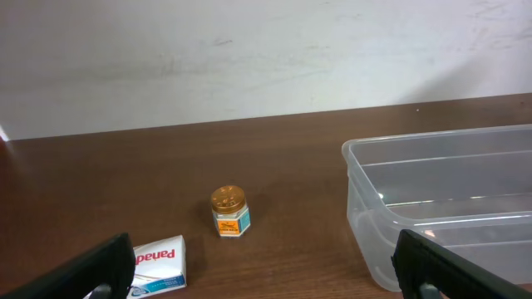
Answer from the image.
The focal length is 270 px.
How wide should I open the fingers to get around the jar?
0.039 meters
What is the real-world size of the jar at its longest?
0.059 meters
